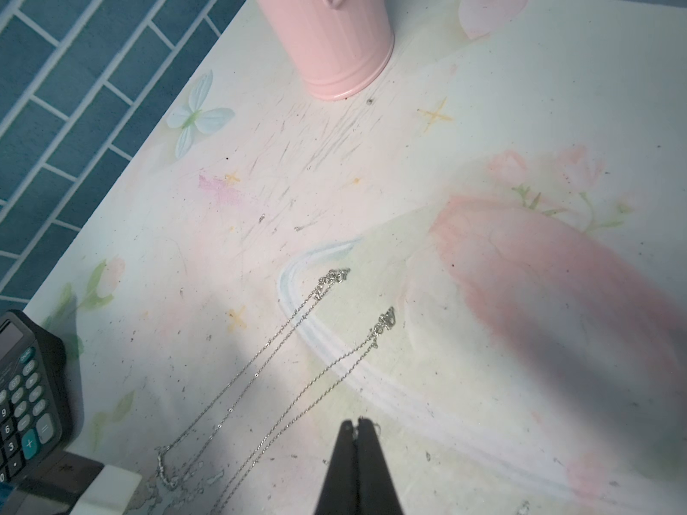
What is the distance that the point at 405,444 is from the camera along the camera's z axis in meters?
0.165

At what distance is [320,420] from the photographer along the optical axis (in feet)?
0.617

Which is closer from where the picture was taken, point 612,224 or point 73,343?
point 612,224

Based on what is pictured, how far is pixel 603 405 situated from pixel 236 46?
462mm

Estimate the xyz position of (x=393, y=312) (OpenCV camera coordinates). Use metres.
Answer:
(0.034, 0.034, 0.192)

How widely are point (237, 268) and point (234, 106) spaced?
7.32 inches

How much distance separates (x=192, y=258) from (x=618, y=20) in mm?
374

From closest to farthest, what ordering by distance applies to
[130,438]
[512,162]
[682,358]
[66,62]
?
[682,358] → [512,162] → [130,438] → [66,62]

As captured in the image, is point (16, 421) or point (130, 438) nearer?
point (130, 438)

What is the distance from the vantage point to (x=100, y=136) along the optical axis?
1.312 feet

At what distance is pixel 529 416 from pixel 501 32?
0.835 feet

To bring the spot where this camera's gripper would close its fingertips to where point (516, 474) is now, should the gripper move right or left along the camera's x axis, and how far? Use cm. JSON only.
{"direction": "right", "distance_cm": 8.5}

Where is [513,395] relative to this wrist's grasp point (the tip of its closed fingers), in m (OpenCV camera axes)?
(0.090, 0.016, 0.059)

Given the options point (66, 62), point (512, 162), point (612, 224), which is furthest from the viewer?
point (66, 62)

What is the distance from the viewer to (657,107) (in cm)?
16.9

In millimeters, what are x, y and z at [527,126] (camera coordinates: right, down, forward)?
(125, -83, 196)

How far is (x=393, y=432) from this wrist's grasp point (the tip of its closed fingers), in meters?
0.092

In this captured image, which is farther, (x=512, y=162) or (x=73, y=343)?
(x=73, y=343)

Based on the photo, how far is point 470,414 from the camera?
15.8 cm

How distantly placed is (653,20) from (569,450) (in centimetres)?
25.2

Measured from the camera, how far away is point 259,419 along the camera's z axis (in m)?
0.205

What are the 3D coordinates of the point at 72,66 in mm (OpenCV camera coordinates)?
(-316, -208, 353)

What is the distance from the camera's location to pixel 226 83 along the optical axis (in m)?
0.351

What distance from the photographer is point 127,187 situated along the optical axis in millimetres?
366

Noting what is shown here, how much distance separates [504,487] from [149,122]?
0.547 m

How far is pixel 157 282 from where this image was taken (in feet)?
0.958

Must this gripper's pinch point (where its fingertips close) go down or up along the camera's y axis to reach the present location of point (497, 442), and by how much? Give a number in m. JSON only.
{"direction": "down", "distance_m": 0.038}
